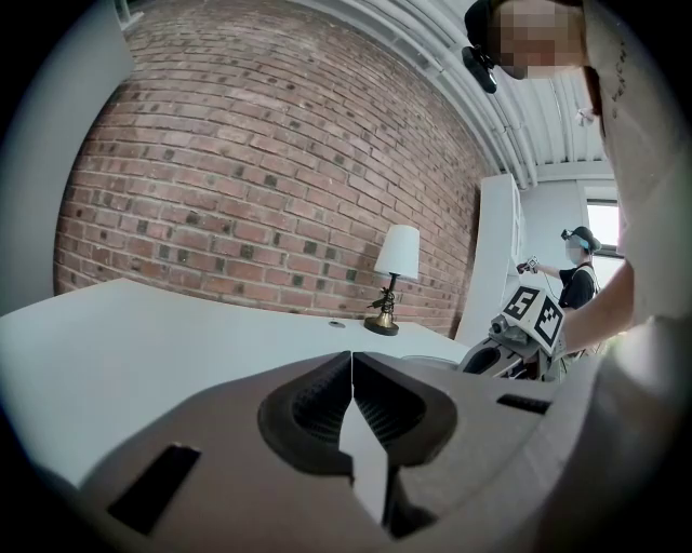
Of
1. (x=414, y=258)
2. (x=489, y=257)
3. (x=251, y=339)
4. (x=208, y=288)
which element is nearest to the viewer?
(x=251, y=339)

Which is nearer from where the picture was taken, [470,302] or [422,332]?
[422,332]

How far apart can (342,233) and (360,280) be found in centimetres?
19.6

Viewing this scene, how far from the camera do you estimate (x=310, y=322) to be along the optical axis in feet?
1.607

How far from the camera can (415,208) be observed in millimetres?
742

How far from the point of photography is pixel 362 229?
61.8cm

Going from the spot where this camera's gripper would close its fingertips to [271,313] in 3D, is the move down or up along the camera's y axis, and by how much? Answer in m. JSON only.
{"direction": "down", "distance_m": 0.069}

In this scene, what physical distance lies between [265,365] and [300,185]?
1.682 feet

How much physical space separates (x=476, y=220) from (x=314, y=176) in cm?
131.2

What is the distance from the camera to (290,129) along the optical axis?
1.417ft

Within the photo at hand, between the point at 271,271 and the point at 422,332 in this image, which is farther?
the point at 422,332

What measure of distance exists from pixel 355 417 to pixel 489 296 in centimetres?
115.4

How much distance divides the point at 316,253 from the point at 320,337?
27.9 cm

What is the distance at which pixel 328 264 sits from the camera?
0.572m

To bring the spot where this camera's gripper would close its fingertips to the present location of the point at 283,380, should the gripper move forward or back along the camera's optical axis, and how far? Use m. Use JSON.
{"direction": "back", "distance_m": 0.047}

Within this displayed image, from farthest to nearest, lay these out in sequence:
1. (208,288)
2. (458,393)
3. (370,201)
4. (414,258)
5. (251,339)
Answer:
1. (370,201)
2. (414,258)
3. (208,288)
4. (251,339)
5. (458,393)

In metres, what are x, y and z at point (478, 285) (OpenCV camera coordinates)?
(0.900, 0.079, 0.951)

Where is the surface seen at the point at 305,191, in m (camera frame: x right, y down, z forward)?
(-0.141, -0.274, 0.498)

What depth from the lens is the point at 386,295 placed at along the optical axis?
576mm

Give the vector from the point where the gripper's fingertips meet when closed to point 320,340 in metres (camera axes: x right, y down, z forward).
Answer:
(-0.076, 0.112, 0.274)

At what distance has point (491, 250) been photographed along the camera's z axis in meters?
0.901

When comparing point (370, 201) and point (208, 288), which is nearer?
point (208, 288)

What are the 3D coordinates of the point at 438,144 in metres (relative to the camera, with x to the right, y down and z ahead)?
(0.570, -0.823, 0.787)

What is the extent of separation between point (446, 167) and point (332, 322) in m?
1.119

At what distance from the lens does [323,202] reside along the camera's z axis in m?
0.533

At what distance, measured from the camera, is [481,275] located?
94.2cm

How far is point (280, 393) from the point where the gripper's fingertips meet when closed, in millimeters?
67
